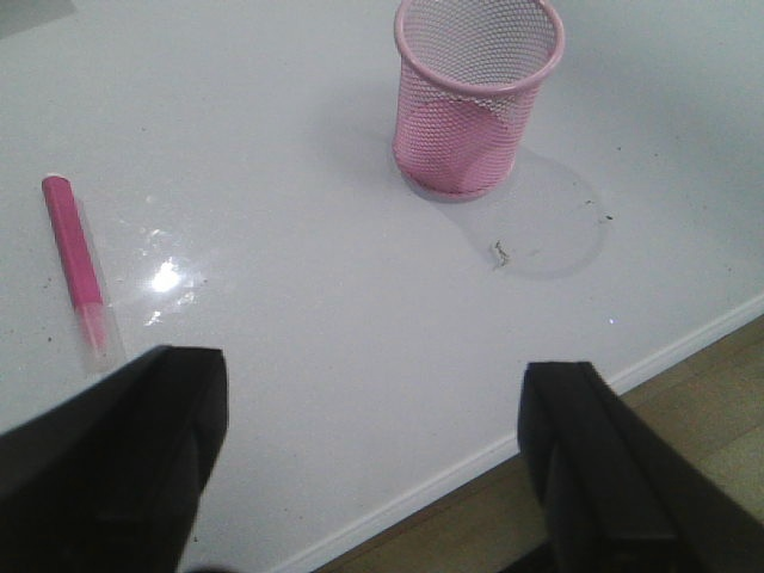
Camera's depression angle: 65°
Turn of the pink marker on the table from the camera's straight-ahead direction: 28°
